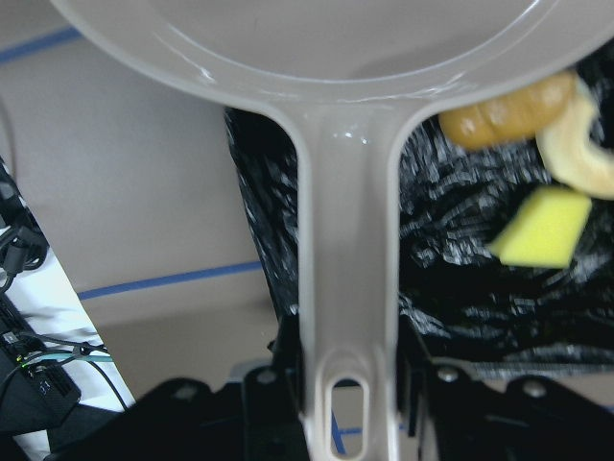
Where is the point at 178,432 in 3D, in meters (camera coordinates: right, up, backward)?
(-0.029, -0.043, -0.096)

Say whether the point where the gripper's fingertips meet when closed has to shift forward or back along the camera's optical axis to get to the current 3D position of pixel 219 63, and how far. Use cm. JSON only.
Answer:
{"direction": "forward", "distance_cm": 2.4}

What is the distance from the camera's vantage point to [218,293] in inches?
18.69

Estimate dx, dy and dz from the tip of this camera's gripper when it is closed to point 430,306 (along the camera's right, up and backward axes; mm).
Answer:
(92, -31, -245)

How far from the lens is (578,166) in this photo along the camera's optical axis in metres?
0.337

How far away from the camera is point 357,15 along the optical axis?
0.609ft

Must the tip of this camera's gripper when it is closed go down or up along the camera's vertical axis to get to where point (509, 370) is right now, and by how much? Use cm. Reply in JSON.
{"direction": "down", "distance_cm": 9.1}

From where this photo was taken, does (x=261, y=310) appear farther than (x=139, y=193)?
Yes

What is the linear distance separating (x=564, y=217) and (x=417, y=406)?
0.980 ft

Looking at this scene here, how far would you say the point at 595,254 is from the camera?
37.2 cm

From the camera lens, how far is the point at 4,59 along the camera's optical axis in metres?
0.384

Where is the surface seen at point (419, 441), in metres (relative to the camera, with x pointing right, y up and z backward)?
(0.027, -0.055, -0.117)

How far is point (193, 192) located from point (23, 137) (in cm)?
16.6

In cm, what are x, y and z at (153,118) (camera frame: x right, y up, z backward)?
(-14.3, 9.8, -39.7)

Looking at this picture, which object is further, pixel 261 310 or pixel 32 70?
pixel 261 310

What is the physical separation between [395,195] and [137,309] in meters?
0.429

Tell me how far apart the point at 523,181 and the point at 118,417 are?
13.41 inches

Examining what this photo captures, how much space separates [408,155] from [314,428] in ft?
0.841

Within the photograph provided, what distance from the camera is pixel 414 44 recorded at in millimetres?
188

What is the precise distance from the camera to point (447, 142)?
34.7cm

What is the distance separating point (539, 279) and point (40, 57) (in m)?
0.468

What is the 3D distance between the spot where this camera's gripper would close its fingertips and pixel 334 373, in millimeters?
17

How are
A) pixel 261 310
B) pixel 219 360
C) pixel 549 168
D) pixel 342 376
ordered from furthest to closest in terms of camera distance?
pixel 219 360 → pixel 261 310 → pixel 549 168 → pixel 342 376

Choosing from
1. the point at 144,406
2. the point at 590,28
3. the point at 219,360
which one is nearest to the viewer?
the point at 144,406

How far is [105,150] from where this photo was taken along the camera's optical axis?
41.6cm

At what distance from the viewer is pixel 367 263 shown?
14.7 cm
